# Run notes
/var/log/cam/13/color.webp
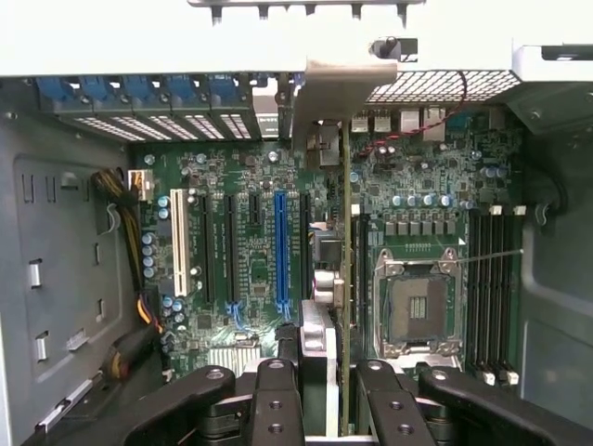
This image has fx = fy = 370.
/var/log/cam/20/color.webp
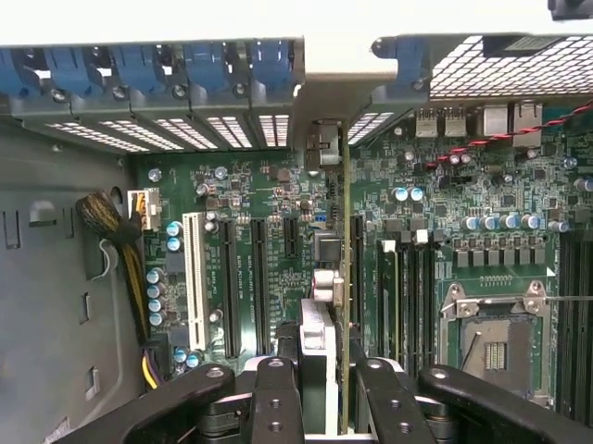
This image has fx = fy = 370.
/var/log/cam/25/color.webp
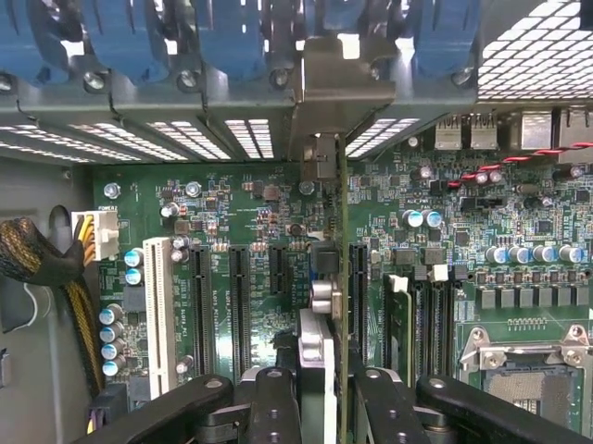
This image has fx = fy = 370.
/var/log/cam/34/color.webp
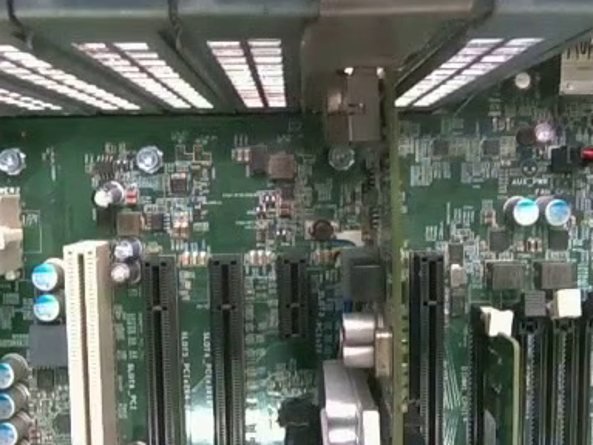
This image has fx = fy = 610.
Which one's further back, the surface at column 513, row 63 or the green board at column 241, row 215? green board at column 241, row 215
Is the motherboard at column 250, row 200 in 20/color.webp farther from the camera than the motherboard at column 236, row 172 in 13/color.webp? no
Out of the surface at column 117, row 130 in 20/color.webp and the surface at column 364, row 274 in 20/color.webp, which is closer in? surface at column 117, row 130 in 20/color.webp
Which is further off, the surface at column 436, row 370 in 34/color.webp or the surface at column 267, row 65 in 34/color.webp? surface at column 436, row 370 in 34/color.webp
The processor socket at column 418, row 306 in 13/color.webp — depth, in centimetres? 31.3
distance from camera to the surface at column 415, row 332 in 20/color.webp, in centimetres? 24.1
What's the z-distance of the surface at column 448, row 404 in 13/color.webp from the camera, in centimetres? 9.3
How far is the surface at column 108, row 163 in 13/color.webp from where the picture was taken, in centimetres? 26.2
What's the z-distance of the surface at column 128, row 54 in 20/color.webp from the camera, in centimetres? 10.8
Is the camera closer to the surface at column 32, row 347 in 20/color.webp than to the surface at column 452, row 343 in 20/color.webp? yes
